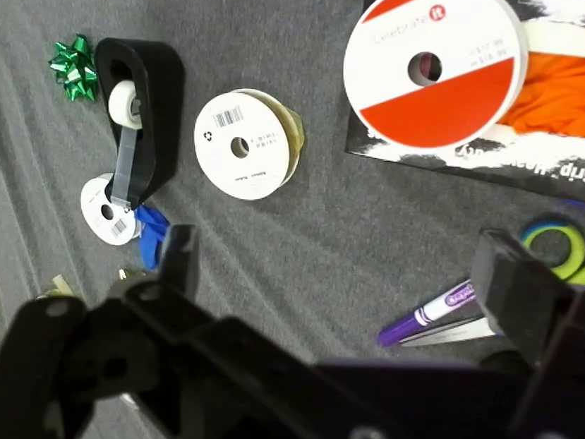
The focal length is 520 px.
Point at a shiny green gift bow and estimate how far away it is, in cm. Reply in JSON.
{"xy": [75, 68], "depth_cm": 55.2}
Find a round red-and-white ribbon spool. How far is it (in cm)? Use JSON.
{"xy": [435, 103], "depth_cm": 31.2}
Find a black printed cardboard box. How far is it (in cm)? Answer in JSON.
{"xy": [569, 174], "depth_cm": 31.3}
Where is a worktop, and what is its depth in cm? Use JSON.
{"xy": [315, 259], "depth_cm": 50.3}
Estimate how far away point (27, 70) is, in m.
0.629
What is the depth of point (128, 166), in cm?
51.0
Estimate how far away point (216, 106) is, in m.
0.480
